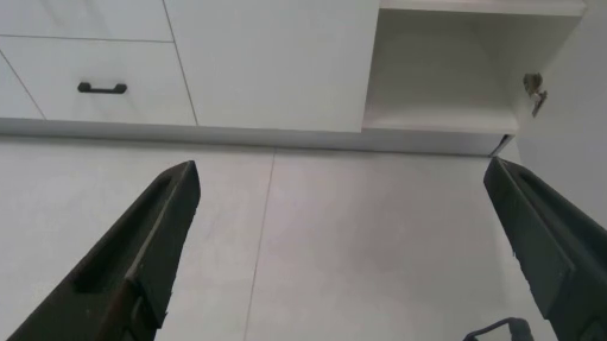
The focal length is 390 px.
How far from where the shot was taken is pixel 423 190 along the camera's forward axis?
933mm

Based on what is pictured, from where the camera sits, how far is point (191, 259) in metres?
0.807

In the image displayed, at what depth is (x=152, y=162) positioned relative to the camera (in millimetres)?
988

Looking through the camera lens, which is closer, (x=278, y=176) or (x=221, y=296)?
(x=221, y=296)

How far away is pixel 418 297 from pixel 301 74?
505 millimetres

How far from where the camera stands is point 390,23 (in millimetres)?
1201

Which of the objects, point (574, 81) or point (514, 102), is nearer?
point (574, 81)

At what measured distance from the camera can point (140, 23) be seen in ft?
2.466

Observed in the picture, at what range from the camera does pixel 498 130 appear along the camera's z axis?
90.2 cm

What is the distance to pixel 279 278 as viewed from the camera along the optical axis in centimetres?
78.0

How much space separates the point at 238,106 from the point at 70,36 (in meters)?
0.345

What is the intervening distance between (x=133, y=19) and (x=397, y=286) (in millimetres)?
718

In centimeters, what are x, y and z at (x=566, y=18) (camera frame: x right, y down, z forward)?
(50.1, -29.0, 73.8)

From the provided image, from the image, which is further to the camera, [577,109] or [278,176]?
[278,176]

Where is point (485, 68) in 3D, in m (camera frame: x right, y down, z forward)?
(0.492, -0.276, 1.054)

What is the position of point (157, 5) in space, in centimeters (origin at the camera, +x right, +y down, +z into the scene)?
(-26.1, -29.5, 72.2)

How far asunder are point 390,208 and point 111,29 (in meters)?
0.682

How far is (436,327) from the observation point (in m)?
0.710

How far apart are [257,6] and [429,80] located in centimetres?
51.3

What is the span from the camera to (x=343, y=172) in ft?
3.177

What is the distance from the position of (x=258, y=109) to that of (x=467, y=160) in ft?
1.794
